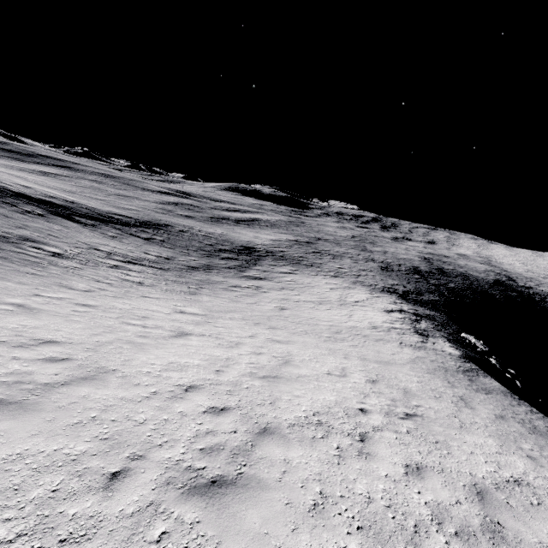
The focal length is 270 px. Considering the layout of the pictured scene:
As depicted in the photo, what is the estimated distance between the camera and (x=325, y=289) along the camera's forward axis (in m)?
28.2

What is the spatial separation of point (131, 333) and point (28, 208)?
25315 mm

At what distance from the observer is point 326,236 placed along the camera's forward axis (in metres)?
69.6

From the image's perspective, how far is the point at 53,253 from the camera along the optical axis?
17781 millimetres

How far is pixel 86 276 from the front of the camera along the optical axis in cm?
1565

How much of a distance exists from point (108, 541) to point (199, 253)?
100 ft

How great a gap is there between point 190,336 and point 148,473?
22.1 feet

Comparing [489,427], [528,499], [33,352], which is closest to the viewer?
[528,499]

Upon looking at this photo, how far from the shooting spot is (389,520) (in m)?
4.11

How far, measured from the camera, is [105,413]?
201 inches

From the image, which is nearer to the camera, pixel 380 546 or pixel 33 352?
pixel 380 546

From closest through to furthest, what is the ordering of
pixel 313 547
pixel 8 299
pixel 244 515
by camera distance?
pixel 313 547 < pixel 244 515 < pixel 8 299

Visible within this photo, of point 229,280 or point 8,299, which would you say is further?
point 229,280

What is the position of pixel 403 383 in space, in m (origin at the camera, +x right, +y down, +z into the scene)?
(4.70, 3.95, 9.92)

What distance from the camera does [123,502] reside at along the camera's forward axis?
3.48 metres

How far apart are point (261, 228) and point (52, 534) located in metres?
63.4

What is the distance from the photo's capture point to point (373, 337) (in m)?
15.7

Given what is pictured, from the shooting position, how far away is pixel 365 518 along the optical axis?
4043 mm

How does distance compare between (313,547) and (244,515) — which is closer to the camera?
(313,547)

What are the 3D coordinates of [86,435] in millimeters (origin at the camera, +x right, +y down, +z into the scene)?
(-3057, 2625, 4457)

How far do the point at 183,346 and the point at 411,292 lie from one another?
35.5m

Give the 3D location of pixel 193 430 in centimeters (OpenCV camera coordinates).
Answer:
(-151, 295, 517)

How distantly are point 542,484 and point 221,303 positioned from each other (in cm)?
1518
